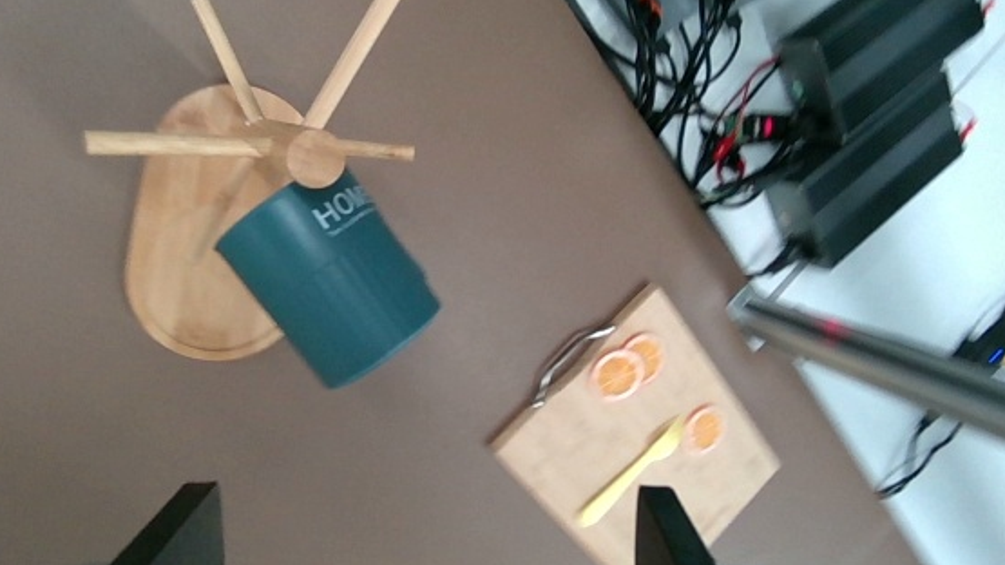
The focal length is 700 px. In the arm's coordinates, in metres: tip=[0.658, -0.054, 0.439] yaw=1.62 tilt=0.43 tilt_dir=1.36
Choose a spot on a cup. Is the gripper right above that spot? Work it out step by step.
Cup: at (332, 290)
Going straight down, the gripper lands at: (284, 317)
Offset right in the picture ≈ 0.022 m
Offset up in the picture ≈ 0.014 m
Picture right, in the arm's axes = (cos(yaw), sin(yaw)) = (cos(1.62), sin(1.62)) = (-0.049, 0.999)
Picture up, in the arm's axes = (-sin(yaw), cos(yaw)) = (-0.999, -0.049)
Move = offset right · picture right + offset up · picture up = 0.022 · (-0.049, 0.999) + 0.014 · (-0.999, -0.049) = (-0.015, 0.021) m
Target = tip + move = (0.658, -0.054) + (-0.015, 0.021) = (0.643, -0.033) m
Distance to move = √((-0.015)² + 0.021²) = 0.026 m
Lined up (within 0.02 m)? 0.026 ≥ 0.02, so no
